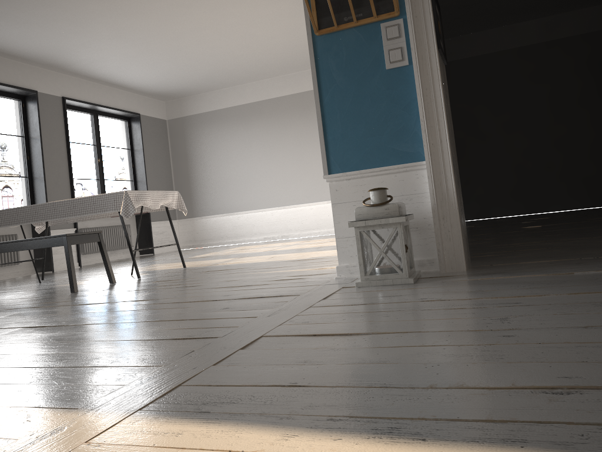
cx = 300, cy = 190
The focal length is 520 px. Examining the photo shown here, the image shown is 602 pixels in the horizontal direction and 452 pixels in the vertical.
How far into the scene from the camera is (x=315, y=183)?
30.7 ft

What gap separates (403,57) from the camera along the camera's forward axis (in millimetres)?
2825

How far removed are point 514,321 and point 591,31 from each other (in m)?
7.83

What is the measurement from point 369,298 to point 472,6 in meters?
6.21

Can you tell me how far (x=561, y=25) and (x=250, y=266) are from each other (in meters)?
6.48

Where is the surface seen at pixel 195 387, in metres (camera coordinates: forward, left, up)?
(1.25, 0.25, -0.47)

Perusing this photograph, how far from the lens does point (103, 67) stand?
7.99 meters

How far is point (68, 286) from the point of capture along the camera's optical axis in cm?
460

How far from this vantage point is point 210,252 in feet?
26.1

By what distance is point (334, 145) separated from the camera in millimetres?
2975

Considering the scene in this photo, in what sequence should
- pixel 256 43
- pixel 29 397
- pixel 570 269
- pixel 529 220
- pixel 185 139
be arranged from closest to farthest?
pixel 29 397
pixel 570 269
pixel 529 220
pixel 256 43
pixel 185 139

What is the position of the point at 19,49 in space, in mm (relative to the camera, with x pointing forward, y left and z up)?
(6886, 3724, 1861)

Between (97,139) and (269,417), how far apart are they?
8682 millimetres

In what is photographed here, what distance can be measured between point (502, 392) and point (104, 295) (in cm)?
309

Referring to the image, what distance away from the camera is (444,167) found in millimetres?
2727

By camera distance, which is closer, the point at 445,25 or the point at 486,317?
the point at 486,317

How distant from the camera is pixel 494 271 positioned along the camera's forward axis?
2.55m

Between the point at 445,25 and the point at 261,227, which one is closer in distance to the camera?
the point at 445,25

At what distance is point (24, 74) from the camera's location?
24.2ft

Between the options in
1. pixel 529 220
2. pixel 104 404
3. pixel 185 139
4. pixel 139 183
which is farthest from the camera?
pixel 185 139

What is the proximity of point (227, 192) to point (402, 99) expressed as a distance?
7465 millimetres

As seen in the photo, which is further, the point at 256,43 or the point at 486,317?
the point at 256,43

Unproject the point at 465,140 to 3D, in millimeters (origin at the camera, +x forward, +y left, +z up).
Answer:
(8457, -2672, 813)
